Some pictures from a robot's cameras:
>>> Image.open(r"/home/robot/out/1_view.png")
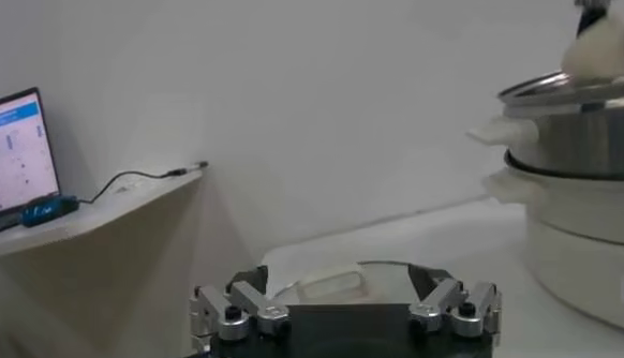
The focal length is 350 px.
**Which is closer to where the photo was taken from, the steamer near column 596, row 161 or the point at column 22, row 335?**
The steamer near column 596, row 161 is nearer the lens.

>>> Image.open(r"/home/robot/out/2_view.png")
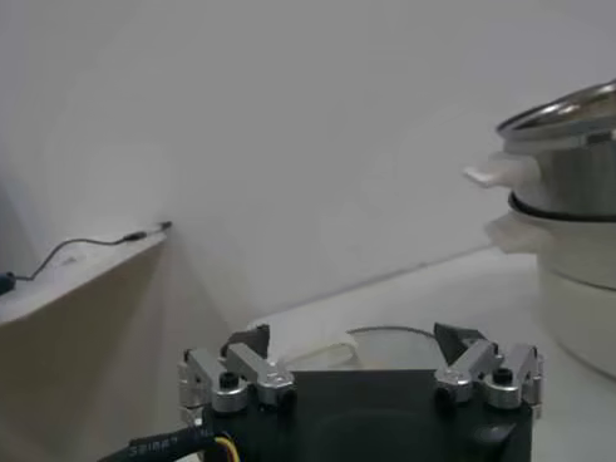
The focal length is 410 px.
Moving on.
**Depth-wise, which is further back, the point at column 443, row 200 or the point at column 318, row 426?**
I'd go with the point at column 443, row 200.

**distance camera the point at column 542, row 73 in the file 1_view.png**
620 mm or so.

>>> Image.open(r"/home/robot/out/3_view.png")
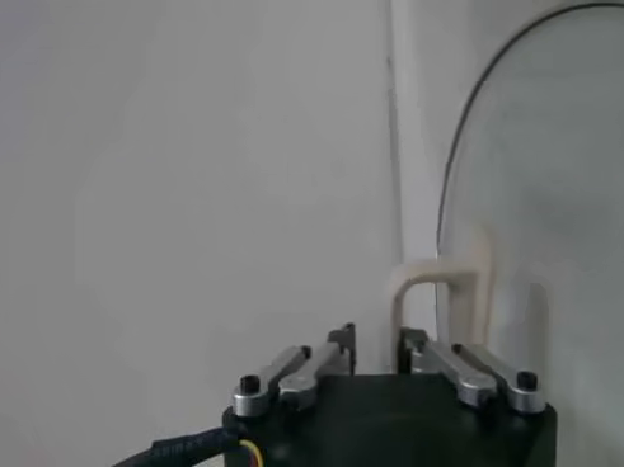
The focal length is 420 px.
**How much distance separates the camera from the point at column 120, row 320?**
516 mm, roughly.

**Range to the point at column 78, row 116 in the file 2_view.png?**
Roughly 720 mm from the viewpoint.

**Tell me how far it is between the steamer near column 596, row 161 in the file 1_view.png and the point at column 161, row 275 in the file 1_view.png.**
approx 831 mm

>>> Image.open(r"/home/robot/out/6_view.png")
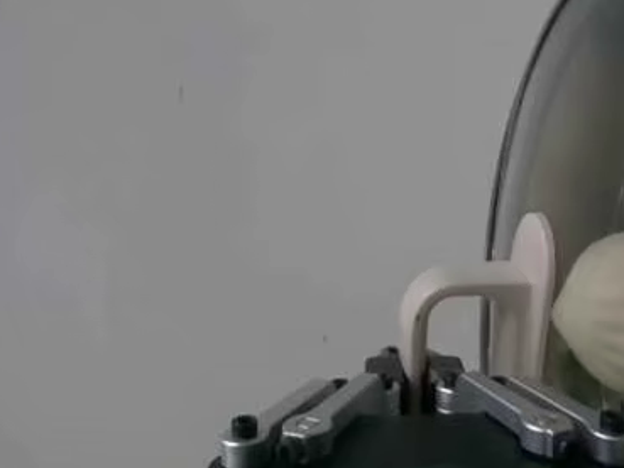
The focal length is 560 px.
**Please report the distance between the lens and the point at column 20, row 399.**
Looks like 558 mm.

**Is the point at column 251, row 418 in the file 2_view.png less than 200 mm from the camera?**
Yes.

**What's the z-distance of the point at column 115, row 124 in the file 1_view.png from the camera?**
Maybe 755 mm.

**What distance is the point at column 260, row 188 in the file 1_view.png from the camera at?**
I'd say 746 mm.

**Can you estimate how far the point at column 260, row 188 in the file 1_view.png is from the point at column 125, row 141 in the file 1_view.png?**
Best guess: 310 mm.

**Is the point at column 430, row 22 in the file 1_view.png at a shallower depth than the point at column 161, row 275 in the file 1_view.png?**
Yes.

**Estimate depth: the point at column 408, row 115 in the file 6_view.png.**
About 487 mm.

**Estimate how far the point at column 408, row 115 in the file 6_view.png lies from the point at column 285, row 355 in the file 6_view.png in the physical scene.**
248 mm

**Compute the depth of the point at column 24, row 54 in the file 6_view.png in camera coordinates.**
506 mm.

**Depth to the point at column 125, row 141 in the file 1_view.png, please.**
I'd say 761 mm.

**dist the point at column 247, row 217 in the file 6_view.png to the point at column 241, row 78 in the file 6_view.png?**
~120 mm

